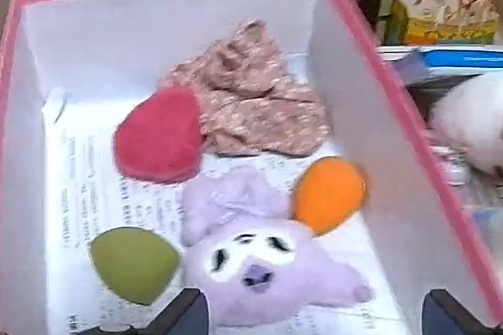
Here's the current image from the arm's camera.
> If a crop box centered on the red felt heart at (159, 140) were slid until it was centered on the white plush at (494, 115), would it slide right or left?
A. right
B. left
A.
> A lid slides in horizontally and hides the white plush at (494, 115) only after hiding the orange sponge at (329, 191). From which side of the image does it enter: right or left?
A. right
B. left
B.
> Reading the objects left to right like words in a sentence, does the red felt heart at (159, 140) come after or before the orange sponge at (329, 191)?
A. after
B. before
B.
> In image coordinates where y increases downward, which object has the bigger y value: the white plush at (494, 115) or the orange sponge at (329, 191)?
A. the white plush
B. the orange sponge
B.
